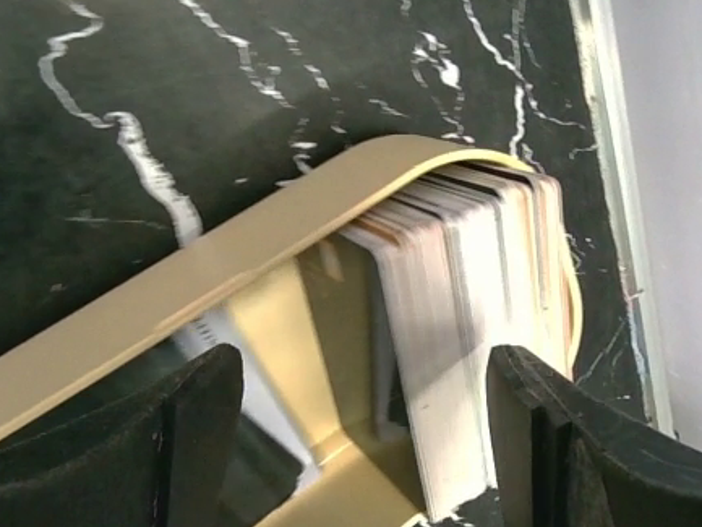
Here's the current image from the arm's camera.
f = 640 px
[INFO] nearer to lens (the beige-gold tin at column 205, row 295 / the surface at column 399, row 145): The beige-gold tin at column 205, row 295.
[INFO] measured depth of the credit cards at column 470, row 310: 151 mm.
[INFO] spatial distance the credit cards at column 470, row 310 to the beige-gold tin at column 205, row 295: 61 mm.
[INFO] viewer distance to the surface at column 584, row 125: 230 mm.
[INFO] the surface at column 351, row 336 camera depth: 175 mm.
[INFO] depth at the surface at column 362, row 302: 158 mm.
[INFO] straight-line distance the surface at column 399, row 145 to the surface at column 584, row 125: 96 mm.
